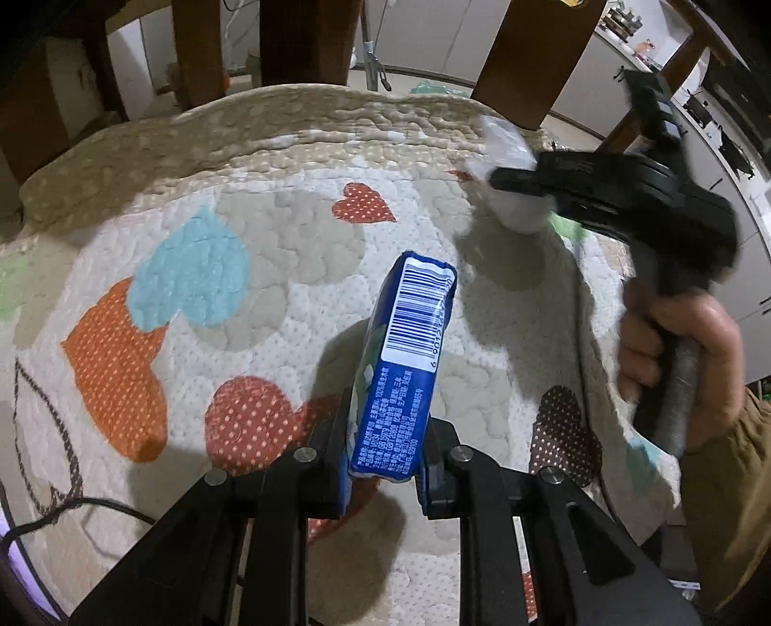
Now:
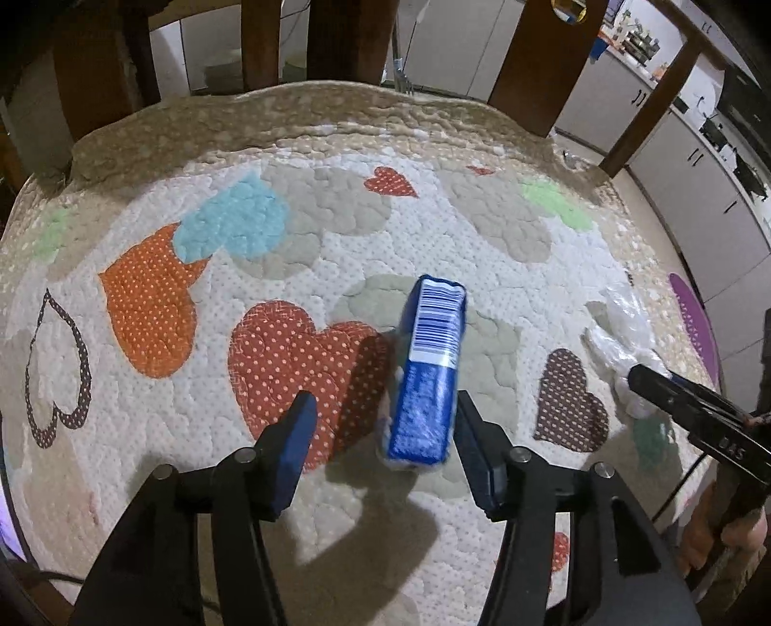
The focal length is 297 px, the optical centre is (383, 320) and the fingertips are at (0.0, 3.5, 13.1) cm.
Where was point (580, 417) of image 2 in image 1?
[573, 455]
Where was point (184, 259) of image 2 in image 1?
[142, 326]
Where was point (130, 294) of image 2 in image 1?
[96, 369]
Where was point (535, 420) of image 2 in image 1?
[528, 468]
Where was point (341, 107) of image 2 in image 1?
[301, 114]
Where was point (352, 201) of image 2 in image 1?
[320, 237]
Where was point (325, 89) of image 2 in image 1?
[279, 95]
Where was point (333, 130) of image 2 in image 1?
[293, 141]
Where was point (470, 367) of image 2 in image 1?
[460, 424]
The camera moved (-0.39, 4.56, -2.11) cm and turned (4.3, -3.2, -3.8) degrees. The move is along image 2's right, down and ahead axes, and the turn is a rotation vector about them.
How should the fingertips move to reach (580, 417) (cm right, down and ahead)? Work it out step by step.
In image 1: (573, 455)
Lens distortion: too large to triangulate
Depth ≈ 16.2 cm
Right of the camera ≈ 13.4 cm
Down from the camera ≈ 6.6 cm
Offset = (right, down, depth) - fingertips = (13.4, 6.6, 16.2) - (0.0, 3.5, 13.1) = (13.4, 3.1, 3.1) cm
If I closed now, would that point be between the fingertips? no
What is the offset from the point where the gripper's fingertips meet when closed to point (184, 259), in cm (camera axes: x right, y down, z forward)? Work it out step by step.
In image 1: (142, 326)
Lens distortion: too large to triangulate
Depth ≈ 16.2 cm
Right of the camera ≈ -13.2 cm
Down from the camera ≈ -4.1 cm
Offset = (right, down, depth) - fingertips = (-13.2, -4.1, 16.2) - (0.0, 3.5, 13.1) = (-13.2, -7.6, 3.1) cm
If I closed now, would that point be between the fingertips? no
